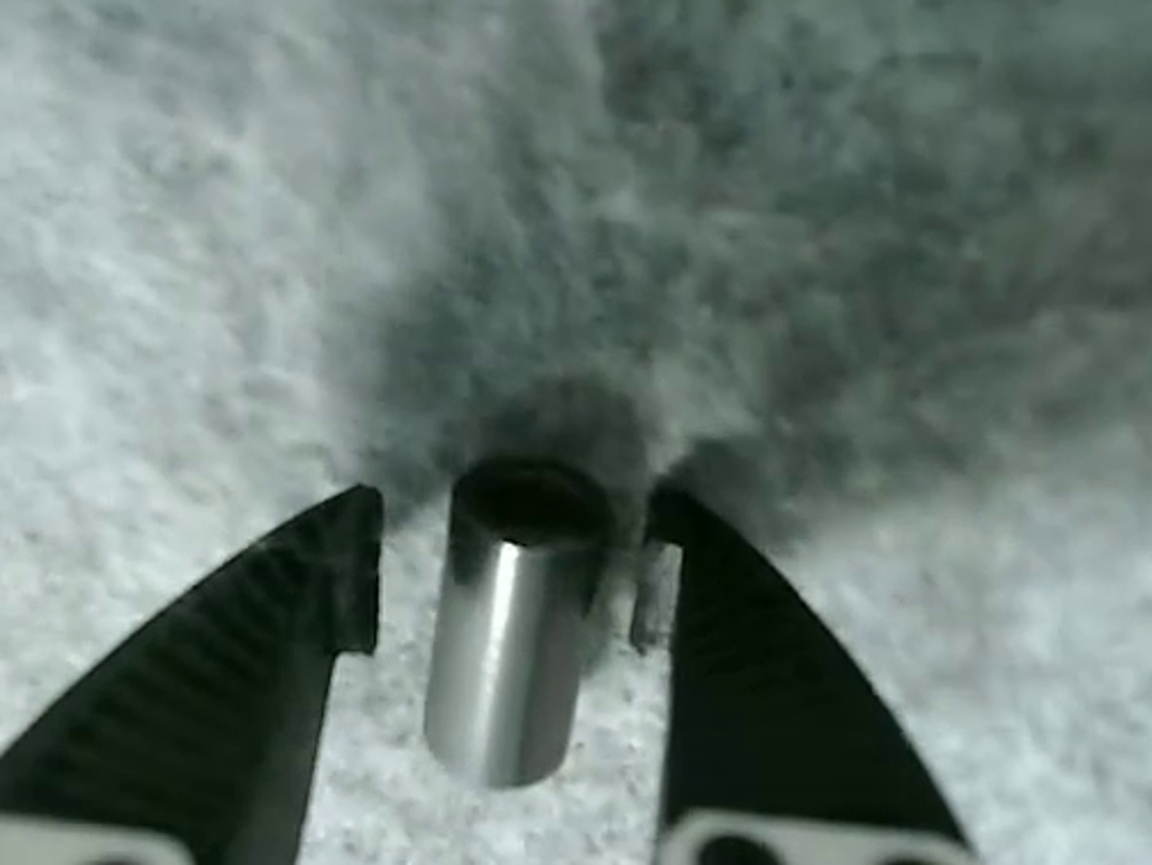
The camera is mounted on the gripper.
How long is the silver sleeve in reality? I need it in inches. Answer: 1.5 in
From this photo, how wide is the silver sleeve? I need it in inches. Answer: 0.7 in
How far from the camera would you say the silver sleeve is? I need it in inches. Answer: 4.4 in
